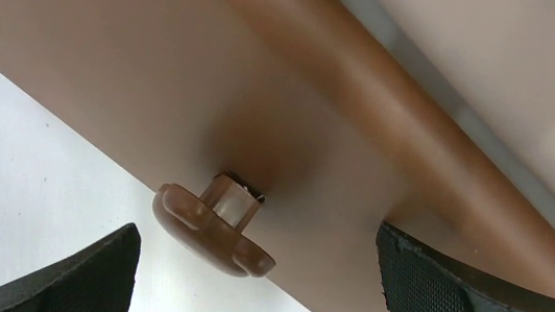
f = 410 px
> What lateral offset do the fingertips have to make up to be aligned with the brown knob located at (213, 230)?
Lining my fingers up with the brown knob located at (213, 230) takes a sideways move of 0.6 in to the left.
